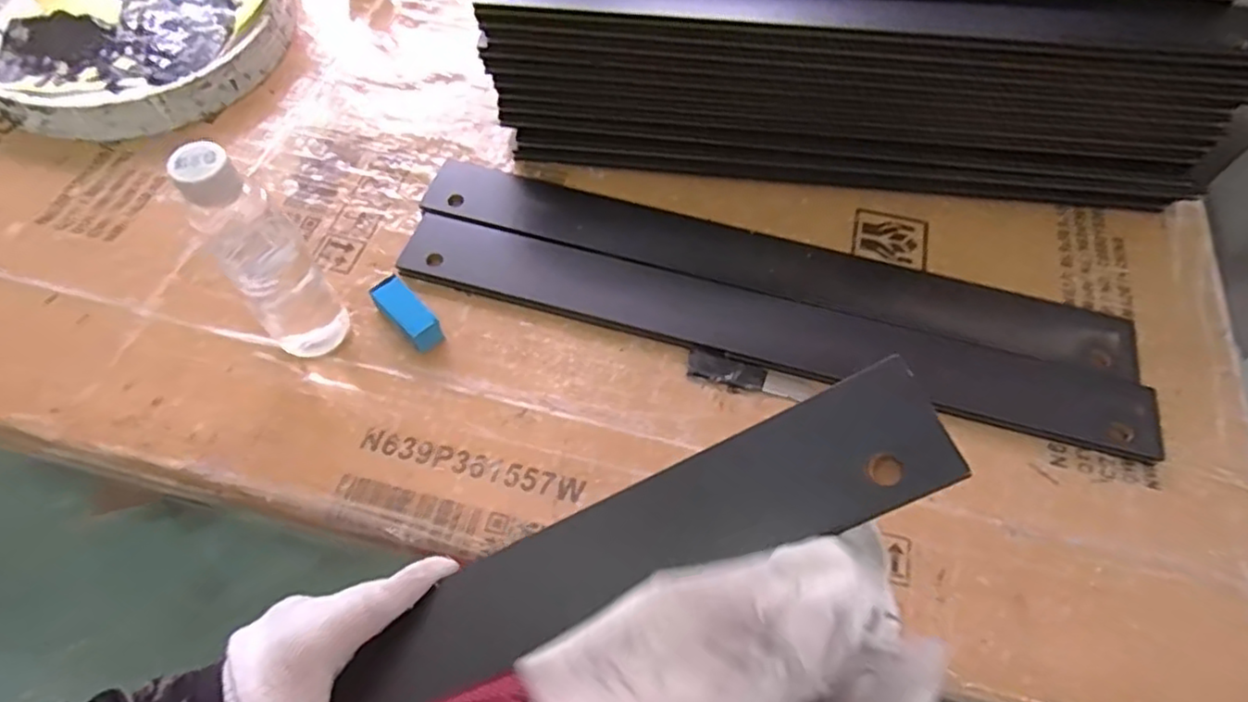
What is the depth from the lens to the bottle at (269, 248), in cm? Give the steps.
Opposite edges: (189, 142), (329, 353)
Physical size across the line of sight ≈ 17.3 cm
Size in pixels = sqrt((329 - 189)^2 + (353 - 142)^2) = 253 px
Focal length ≈ 670 px
Distance = focal length * physical size / size in pixels = 670 * 17.3 / 253 = 45.8 cm
